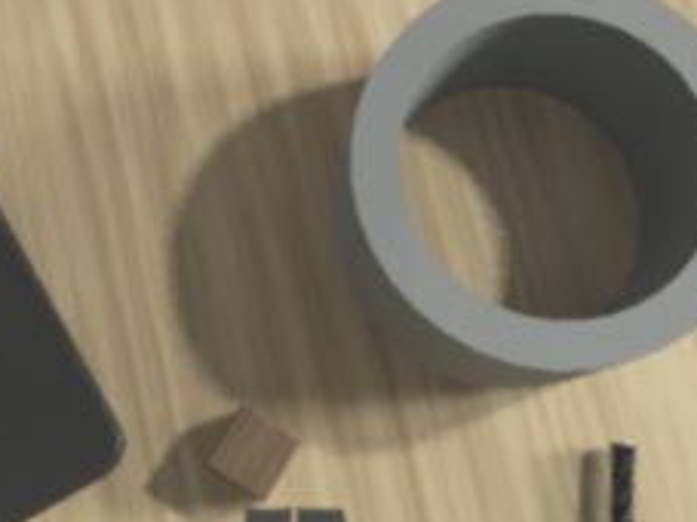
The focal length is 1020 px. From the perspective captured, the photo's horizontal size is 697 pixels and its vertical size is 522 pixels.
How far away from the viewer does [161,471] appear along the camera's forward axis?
10.59 inches

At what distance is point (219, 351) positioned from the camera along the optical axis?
27.8cm

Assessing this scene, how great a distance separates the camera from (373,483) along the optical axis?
0.901 feet

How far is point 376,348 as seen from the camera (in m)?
0.283

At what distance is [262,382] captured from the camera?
277 millimetres

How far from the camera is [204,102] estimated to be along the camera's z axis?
29.2 centimetres
